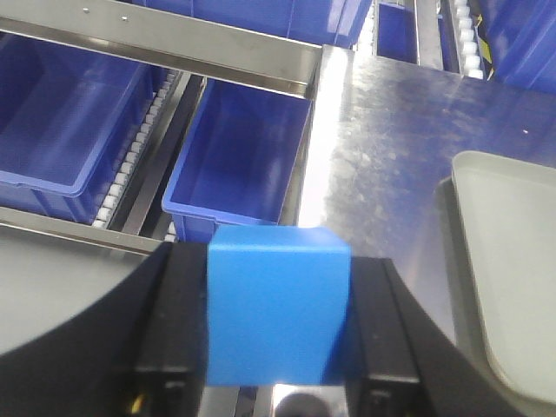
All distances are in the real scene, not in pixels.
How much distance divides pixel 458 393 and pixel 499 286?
1.022 feet

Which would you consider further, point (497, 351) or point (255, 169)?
point (255, 169)

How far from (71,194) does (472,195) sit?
0.676 meters

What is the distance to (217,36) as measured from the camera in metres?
0.575

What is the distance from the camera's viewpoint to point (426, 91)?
51.0 cm

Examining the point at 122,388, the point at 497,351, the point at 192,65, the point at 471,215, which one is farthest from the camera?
the point at 192,65

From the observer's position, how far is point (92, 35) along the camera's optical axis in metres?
0.605

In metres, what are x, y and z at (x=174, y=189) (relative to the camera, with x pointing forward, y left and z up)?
(0.815, 0.181, -0.001)

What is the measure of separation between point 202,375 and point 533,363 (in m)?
0.298

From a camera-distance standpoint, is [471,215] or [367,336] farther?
[471,215]

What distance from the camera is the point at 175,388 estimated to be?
0.074 metres

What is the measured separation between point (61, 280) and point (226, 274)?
1.039m

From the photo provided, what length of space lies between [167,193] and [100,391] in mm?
764

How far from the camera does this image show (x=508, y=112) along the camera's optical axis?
0.506m

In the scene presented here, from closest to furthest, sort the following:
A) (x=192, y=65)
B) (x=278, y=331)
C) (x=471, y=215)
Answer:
(x=278, y=331), (x=471, y=215), (x=192, y=65)

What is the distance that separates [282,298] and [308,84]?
0.543 meters

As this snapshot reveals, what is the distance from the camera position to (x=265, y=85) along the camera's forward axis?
0.624 meters

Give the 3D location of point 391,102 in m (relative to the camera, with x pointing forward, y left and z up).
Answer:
(0.486, -0.136, 0.098)

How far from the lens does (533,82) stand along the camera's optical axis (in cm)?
56.5

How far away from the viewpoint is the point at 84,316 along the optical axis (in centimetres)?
7.9

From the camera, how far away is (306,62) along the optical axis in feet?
1.910

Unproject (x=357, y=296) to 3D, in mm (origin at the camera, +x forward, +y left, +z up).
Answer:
(97, -20, -24)

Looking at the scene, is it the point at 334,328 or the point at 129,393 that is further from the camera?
the point at 334,328
